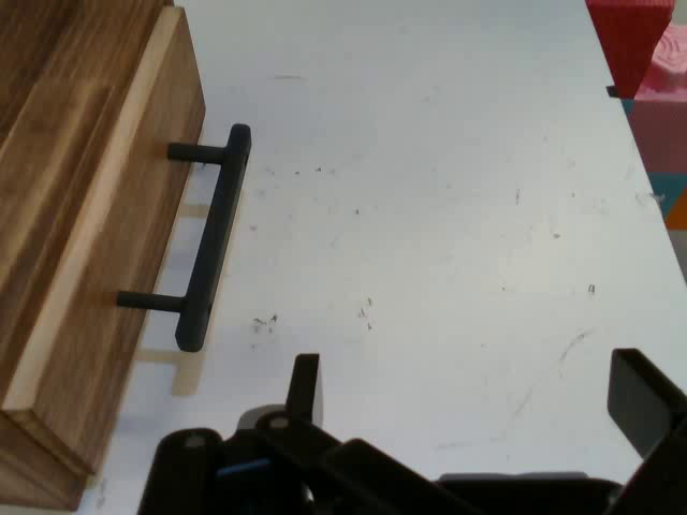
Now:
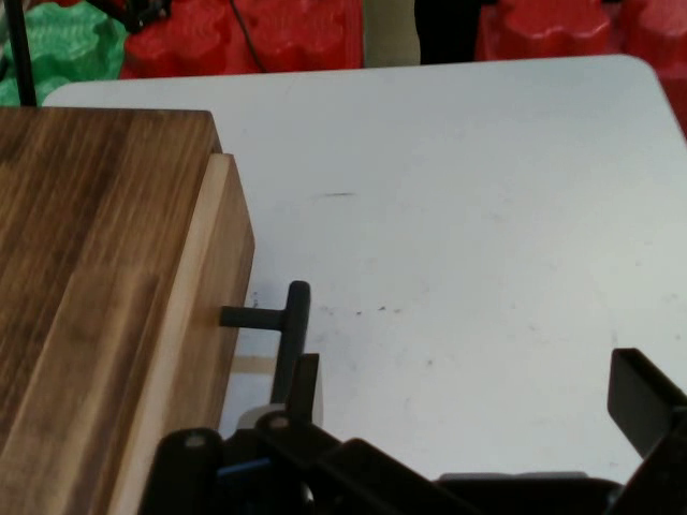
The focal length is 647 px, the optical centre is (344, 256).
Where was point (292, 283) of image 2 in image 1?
[234, 126]
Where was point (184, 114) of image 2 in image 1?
out of view
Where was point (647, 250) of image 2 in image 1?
[556, 130]
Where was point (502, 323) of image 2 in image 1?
[424, 183]
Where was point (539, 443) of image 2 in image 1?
[445, 272]
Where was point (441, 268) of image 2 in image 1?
[374, 139]
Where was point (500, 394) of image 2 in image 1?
[416, 236]
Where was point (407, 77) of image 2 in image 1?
out of view
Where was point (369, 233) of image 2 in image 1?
[312, 109]
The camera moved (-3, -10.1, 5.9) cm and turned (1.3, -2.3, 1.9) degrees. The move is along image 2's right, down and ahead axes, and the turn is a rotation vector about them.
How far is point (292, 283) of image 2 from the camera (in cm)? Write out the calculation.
In image 1: (234, 126)
Lens distortion: small
Corrected for the turn = (234, 126) rotated by (-1.3, 2.3, -1.9) degrees = (257, 145)
Shift in y = 145 − 283 = -138 px
Pixels from centre = 145 − 256 = -111 px
Depth = (focal length × move down − pixels from centre × move ahead) ÷ shift = (647 × (-10.1) − (-111) × 5.9) ÷ (-138) = (-6534.7 − (-654.9)) ÷ (-138) = -5879.8 ÷ (-138) = 42.6 cm
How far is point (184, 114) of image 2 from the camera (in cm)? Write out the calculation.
In image 1: out of view, so can't triangulate
Estimated depth ≈ 42.6 cm
